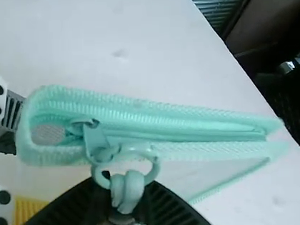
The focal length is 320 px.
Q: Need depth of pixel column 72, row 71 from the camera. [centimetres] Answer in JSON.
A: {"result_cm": 38.9}
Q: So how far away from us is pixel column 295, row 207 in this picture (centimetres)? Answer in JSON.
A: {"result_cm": 40.6}
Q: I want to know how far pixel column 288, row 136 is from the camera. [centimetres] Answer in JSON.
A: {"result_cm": 47.4}
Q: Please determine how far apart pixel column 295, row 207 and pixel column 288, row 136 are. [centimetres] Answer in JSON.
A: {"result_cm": 11.0}
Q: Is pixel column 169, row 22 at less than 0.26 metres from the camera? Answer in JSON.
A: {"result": false}
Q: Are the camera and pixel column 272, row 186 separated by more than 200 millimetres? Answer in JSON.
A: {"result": true}
